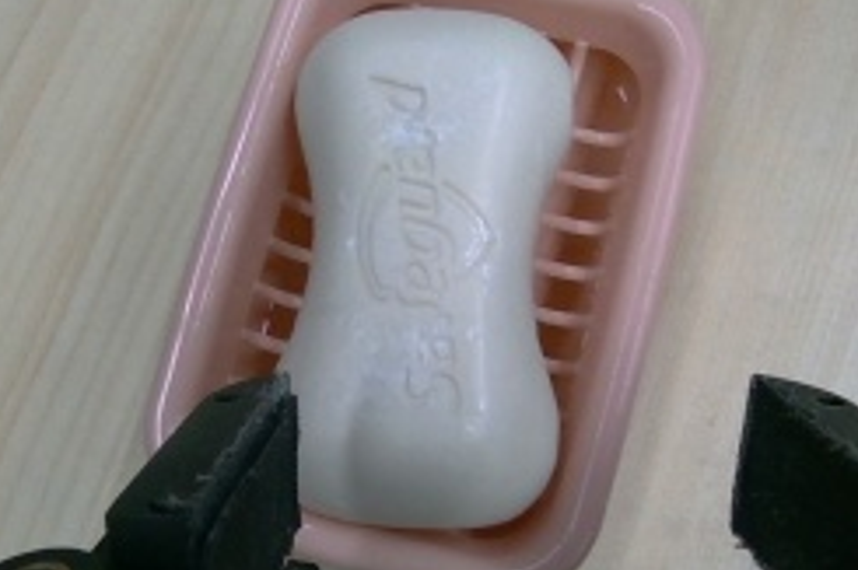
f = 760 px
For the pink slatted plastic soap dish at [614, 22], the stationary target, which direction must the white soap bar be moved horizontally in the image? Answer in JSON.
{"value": "right"}
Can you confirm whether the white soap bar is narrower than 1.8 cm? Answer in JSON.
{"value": false}
